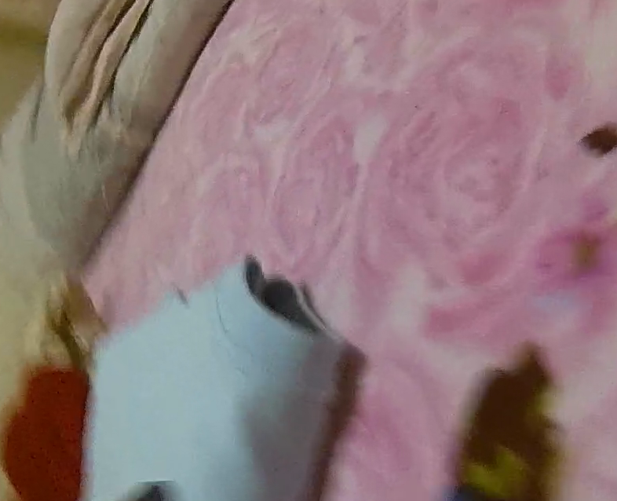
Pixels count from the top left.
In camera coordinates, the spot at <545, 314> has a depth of 6 inches.
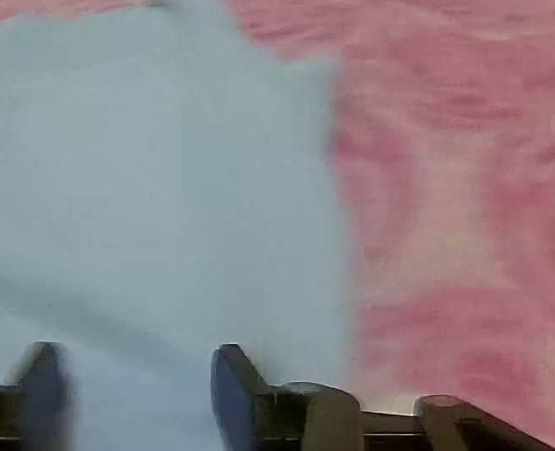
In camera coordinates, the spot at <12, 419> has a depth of 3 inches.
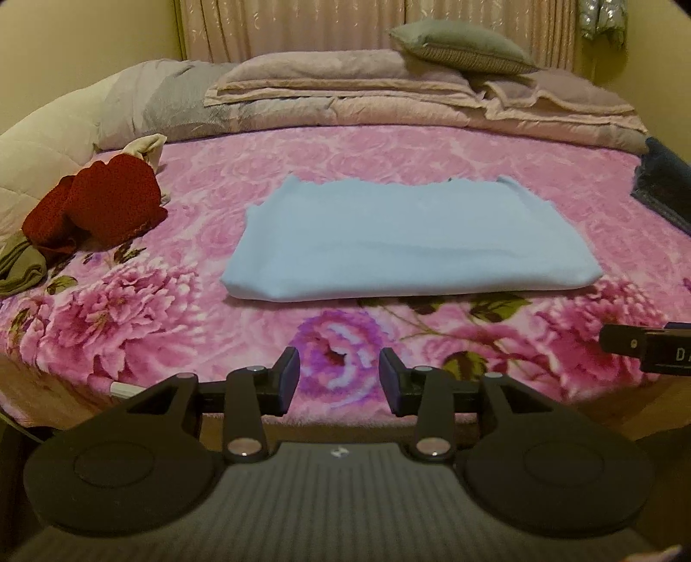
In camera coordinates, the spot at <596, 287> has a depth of 13 inches.
